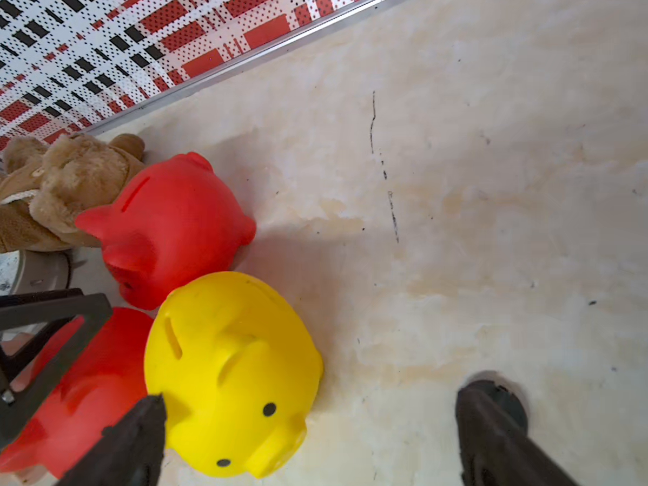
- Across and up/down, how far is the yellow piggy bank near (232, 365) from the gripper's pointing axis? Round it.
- left: 4 cm, then down: 5 cm
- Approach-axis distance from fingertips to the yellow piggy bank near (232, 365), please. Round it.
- 7 cm
